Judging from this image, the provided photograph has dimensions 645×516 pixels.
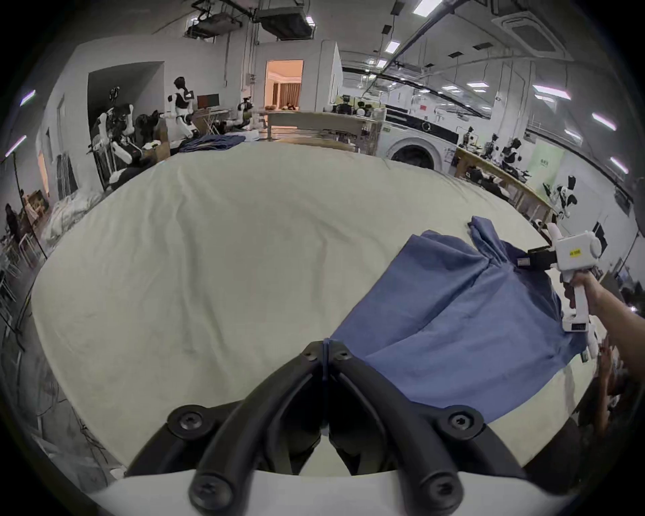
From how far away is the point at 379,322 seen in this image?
191mm

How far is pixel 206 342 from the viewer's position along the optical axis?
0.506 feet

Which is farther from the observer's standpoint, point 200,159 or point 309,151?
point 309,151

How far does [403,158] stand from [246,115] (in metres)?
2.999

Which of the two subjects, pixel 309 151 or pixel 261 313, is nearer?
pixel 261 313

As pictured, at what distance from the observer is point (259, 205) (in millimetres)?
337

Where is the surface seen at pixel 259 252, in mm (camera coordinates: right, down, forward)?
(-87, -9, 251)

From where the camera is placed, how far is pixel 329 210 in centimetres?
35.0

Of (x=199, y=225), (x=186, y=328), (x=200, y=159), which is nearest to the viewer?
(x=186, y=328)

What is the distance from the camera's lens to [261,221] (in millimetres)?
302

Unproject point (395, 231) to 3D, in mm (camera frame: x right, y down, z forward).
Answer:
(132, -49, 330)

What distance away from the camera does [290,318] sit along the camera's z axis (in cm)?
18.9

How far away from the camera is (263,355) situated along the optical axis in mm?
157

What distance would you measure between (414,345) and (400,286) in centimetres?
7.9

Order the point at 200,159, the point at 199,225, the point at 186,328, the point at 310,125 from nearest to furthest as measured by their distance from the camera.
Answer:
the point at 186,328 < the point at 199,225 < the point at 200,159 < the point at 310,125

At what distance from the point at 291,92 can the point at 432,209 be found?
647.6 cm

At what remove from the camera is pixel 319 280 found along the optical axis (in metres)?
0.229

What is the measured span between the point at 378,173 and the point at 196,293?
2.024 feet

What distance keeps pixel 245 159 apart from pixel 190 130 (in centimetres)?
322.4

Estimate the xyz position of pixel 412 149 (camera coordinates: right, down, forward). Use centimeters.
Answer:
(63.3, -77.4, 111.9)

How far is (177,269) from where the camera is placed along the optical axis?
20.8 centimetres

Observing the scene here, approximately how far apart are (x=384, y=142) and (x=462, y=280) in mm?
1221

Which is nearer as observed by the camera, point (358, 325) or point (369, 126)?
point (358, 325)
